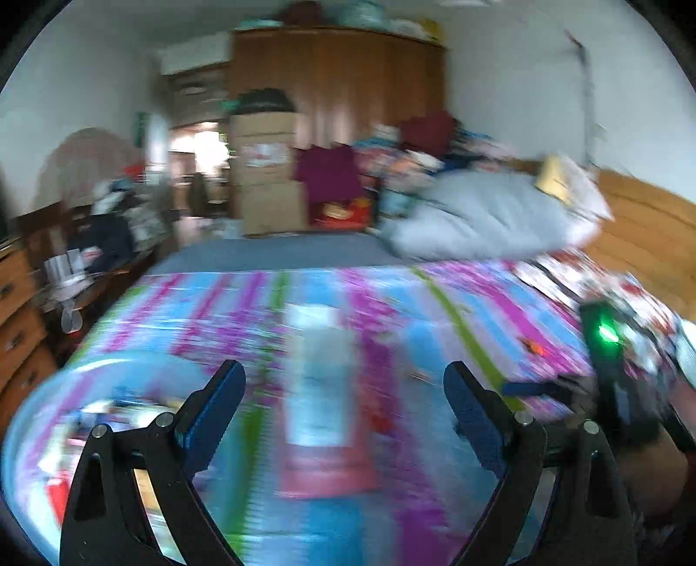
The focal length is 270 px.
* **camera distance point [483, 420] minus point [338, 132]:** -6.0 feet
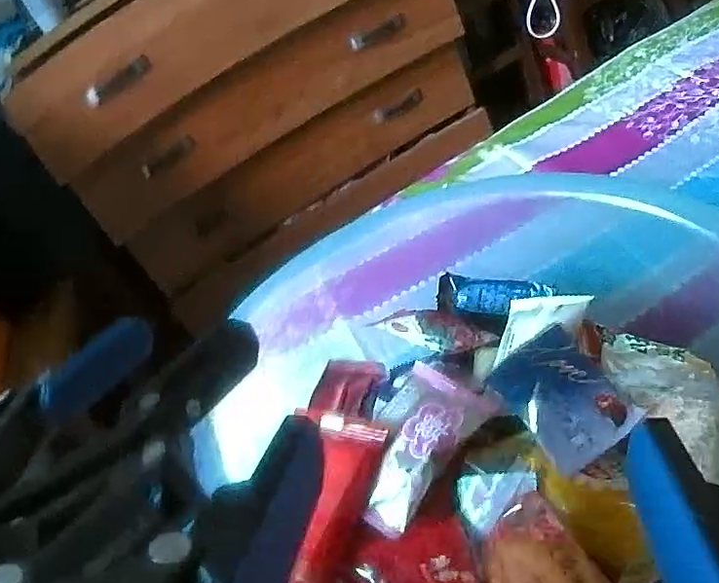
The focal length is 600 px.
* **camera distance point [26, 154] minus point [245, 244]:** -0.9 feet
